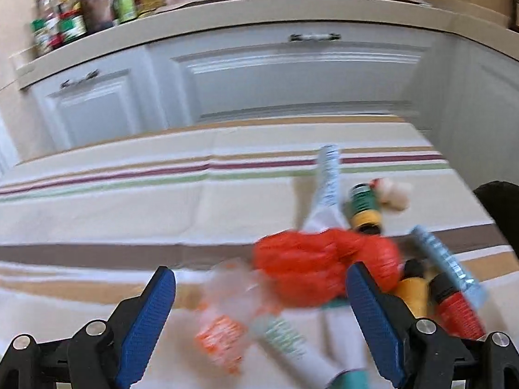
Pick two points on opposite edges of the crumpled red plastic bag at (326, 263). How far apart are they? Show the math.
True size ~ 4.7 cm
Endpoints: (325, 229), (329, 301)
Apparent size = sqrt((329 - 325)**2 + (301 - 229)**2) = 72 px
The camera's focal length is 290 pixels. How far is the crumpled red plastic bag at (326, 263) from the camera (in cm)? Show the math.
Distance = focal length * true size / apparent size = 290 * 4.7 / 72 = 18.9 cm
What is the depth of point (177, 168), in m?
0.335
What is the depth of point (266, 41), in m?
0.585
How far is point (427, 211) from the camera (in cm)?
24.0
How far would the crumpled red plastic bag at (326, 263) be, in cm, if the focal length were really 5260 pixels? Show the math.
Distance = focal length * true size / apparent size = 5260 * 4.7 / 72 = 343.4 cm
